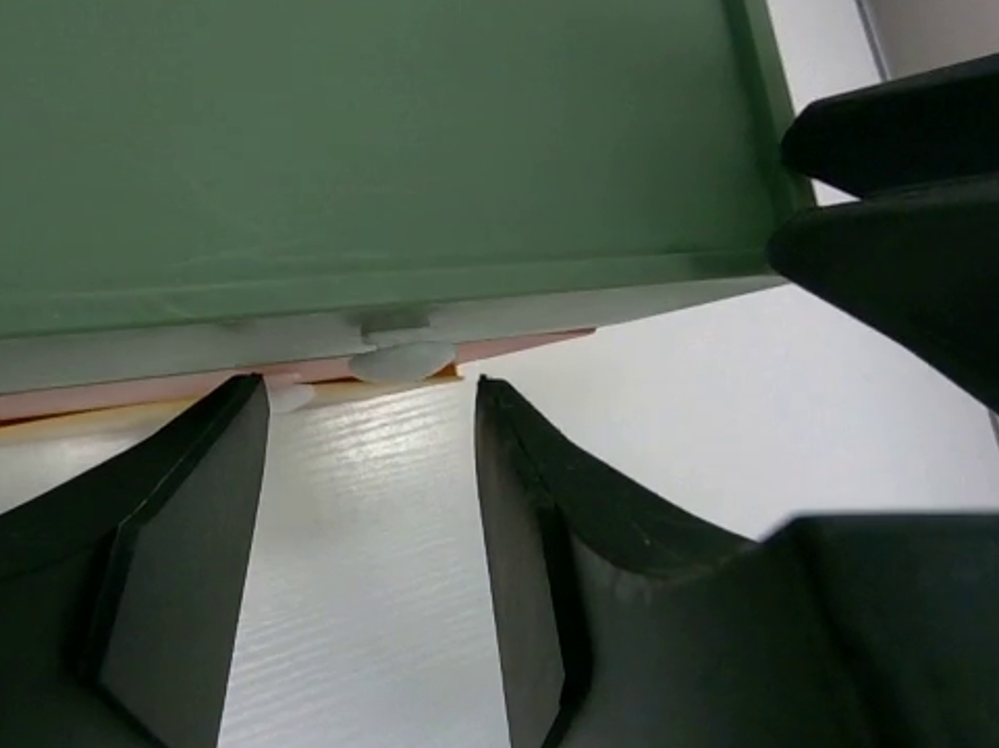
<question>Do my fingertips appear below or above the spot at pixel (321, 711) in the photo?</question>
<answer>above</answer>
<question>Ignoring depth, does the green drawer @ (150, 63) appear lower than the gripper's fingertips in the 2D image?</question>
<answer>no</answer>
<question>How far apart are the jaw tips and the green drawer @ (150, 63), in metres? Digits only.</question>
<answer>0.068</answer>
